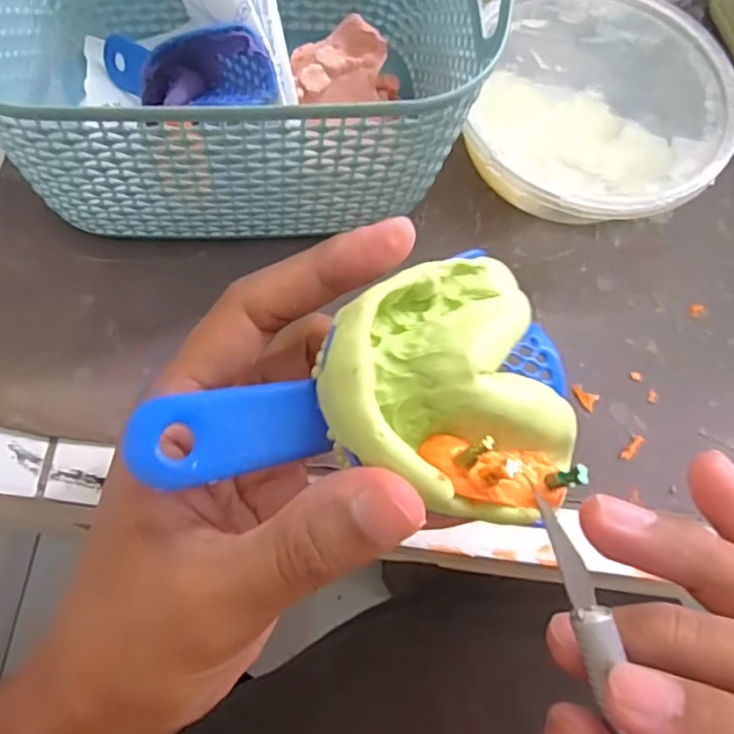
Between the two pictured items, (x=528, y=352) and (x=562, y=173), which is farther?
(x=562, y=173)

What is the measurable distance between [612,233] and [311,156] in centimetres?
14.1

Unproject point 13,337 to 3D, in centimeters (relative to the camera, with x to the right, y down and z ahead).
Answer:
(-13.2, -1.2, 21.6)

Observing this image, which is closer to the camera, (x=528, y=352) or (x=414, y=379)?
(x=414, y=379)

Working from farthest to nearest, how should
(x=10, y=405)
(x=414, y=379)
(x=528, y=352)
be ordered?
1. (x=10, y=405)
2. (x=528, y=352)
3. (x=414, y=379)

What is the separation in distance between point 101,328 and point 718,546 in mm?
197

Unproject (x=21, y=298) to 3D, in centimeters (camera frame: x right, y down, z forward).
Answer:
(-13.2, -2.6, 22.0)

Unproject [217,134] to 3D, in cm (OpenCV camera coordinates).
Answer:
(-4.4, -6.7, 17.2)

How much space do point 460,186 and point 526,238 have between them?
3.5cm

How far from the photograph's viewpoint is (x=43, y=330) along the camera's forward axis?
218mm

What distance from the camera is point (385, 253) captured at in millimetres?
151

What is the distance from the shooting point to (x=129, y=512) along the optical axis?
0.507 ft

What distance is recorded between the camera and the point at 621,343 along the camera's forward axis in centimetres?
25.2

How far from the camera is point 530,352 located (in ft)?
0.54

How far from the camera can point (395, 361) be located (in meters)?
0.15

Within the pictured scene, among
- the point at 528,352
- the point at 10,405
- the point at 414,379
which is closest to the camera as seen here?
the point at 414,379

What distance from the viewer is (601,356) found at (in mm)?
250

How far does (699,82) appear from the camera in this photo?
248 mm

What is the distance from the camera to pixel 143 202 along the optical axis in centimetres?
20.4

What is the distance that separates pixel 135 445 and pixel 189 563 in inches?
1.19

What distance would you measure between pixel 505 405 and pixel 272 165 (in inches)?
4.11

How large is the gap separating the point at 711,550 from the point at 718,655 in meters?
0.02
